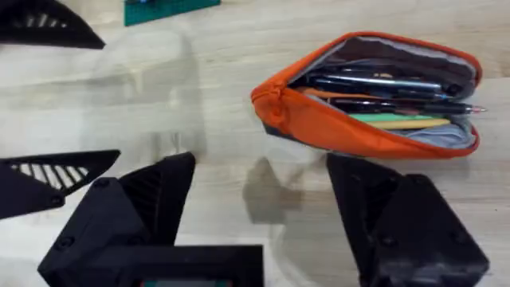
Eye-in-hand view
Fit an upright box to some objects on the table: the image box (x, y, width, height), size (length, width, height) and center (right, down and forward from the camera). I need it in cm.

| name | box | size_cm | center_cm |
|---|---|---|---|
| orange pencil case | [251, 32, 231, 127] | [21.2, 10.3, 10.3] | [10.6, -4.0, 30.2] |

